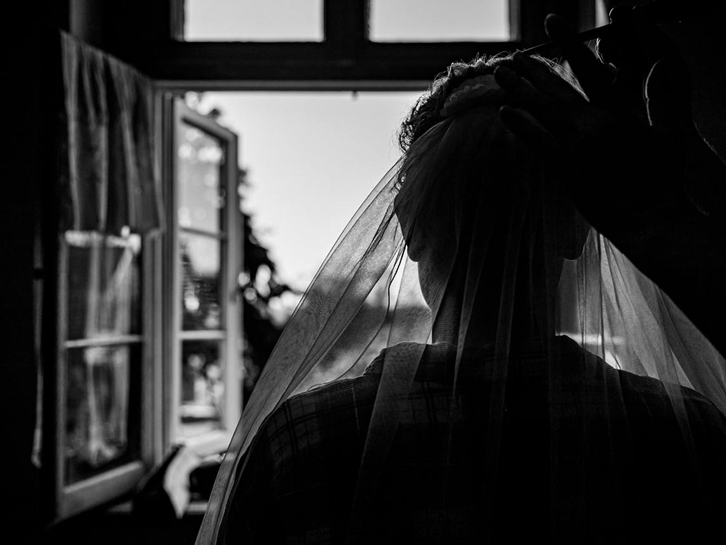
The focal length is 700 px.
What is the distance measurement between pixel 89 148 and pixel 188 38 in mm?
640

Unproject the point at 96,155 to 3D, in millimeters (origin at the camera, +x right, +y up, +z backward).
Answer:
(-774, 340, -2066)

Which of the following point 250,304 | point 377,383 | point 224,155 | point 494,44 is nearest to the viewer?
point 377,383

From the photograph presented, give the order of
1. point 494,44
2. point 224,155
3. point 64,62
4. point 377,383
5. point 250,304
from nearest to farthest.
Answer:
point 377,383 → point 64,62 → point 494,44 → point 224,155 → point 250,304

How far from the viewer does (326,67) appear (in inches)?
94.0

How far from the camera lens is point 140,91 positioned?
2267 mm

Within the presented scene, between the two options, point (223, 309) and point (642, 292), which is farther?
point (223, 309)

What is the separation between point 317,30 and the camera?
244cm

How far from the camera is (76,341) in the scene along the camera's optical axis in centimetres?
212

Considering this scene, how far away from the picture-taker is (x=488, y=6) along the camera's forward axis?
2.47 metres

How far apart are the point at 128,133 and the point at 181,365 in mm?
892

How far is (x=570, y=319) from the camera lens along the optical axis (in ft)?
2.46

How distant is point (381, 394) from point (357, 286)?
15 cm

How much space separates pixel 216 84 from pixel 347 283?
1.84 metres

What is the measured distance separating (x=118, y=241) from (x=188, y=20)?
833mm

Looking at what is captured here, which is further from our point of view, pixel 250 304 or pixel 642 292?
pixel 250 304

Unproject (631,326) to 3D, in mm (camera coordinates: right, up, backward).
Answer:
(300, -60, -778)

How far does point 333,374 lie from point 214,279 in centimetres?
201

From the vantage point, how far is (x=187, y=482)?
217cm

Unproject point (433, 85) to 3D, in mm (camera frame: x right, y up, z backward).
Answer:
(86, 230, -865)

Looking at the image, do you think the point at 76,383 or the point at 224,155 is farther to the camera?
the point at 224,155

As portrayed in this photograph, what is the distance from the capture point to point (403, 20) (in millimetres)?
2437

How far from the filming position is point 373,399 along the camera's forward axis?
70 cm
